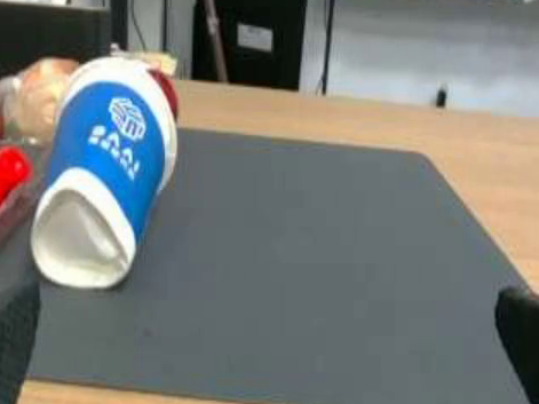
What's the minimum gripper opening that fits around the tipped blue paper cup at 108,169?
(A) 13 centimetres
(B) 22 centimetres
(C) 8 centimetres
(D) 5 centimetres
(C) 8 centimetres
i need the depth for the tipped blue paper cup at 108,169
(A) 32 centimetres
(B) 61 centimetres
(A) 32 centimetres
